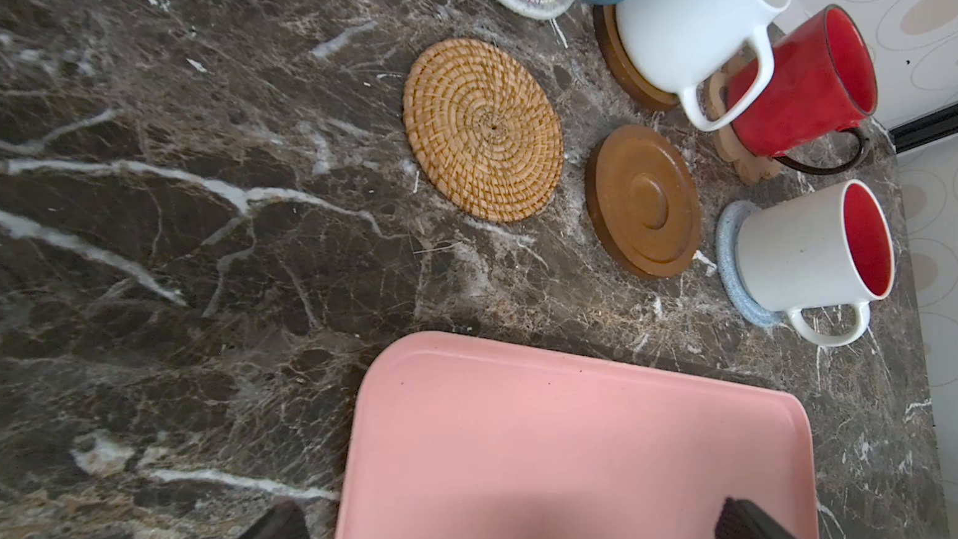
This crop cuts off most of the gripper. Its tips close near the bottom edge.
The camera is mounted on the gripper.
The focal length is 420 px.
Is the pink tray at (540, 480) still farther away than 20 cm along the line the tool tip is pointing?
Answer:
No.
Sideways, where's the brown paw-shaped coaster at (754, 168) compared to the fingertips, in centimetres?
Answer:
24.0 cm right.
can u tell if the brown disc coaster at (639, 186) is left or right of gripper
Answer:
Right.
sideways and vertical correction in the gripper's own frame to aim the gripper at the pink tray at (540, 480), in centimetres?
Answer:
1.8 cm right / 10.5 cm down.
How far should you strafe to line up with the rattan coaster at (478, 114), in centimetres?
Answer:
1.7 cm left.
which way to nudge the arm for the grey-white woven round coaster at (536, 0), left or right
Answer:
Right.
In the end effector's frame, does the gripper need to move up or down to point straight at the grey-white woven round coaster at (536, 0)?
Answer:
Up.
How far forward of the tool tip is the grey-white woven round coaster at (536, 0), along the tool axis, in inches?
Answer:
10.9 in.
